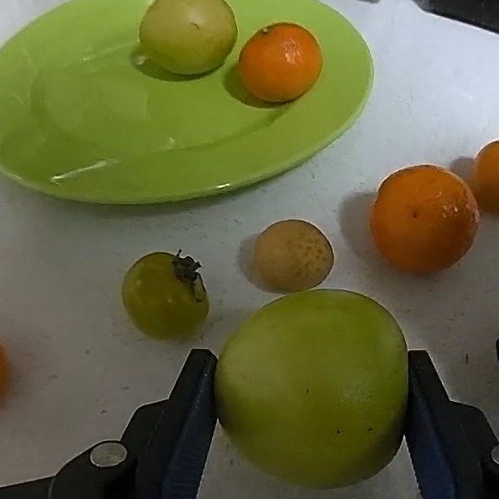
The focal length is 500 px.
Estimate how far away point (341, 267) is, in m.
0.190
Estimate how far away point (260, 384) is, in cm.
10.0
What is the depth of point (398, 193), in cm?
17.5
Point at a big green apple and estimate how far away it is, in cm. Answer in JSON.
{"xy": [313, 386], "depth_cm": 9.7}
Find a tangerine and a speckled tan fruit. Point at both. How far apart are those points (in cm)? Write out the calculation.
Tangerine: at (281, 60), depth ≈ 22.0 cm
Speckled tan fruit: at (292, 255), depth ≈ 16.8 cm
Gap in the image plane ≈ 8.9 cm
Depth gap = 22.0 - 16.8 = 5.2 cm
Straight-line distance = sqrt(gap in the image plane^2 + depth gap^2) = sqrt(8.9^2 + 5.2^2) = 10.3 cm
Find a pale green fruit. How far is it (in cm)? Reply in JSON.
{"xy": [187, 28], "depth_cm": 22.6}
